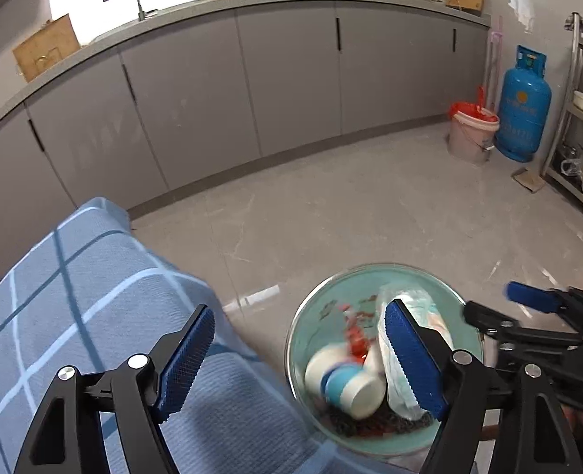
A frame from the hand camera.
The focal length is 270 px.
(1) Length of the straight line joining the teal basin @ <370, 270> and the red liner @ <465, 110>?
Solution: ~48.6 inches
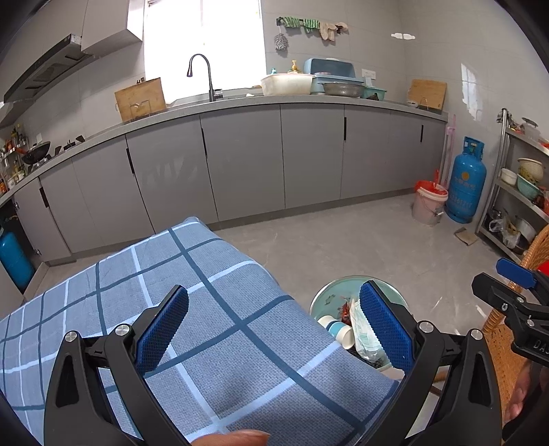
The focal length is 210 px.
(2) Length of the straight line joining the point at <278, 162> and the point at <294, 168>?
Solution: ~4.2 inches
